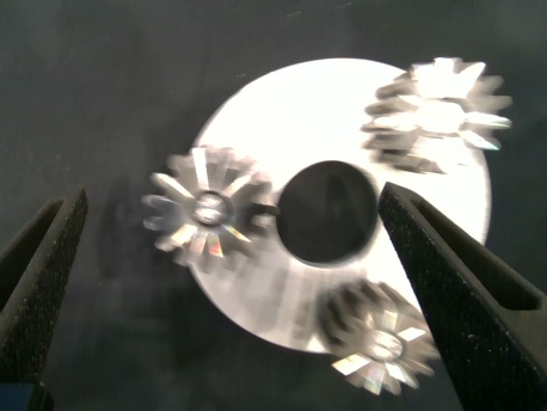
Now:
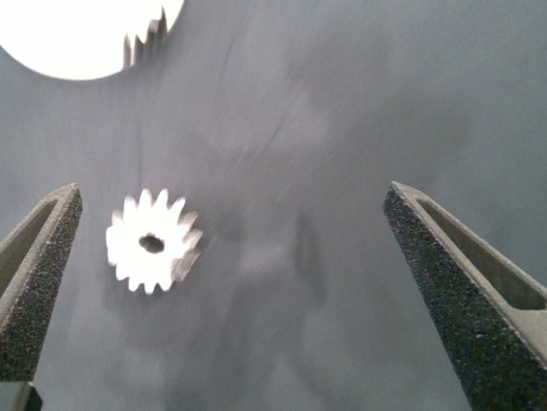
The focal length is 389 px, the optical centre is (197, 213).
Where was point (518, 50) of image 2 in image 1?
out of view
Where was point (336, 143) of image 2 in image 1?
out of view
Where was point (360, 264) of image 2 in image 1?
out of view
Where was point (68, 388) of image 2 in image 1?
out of view
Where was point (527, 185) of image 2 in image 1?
out of view
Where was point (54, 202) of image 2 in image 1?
on the gripper
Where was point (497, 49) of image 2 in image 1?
out of view
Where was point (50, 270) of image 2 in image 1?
on the gripper
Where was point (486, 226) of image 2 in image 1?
out of view
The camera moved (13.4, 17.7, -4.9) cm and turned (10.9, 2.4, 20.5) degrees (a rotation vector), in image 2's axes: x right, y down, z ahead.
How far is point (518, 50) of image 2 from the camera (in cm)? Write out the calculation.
Same point in image 1: out of view, so can't triangulate
Estimated depth ≈ 22.5 cm
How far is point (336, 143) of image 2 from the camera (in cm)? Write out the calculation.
Same point in image 1: out of view, so can't triangulate
Estimated depth ≈ 23.0 cm
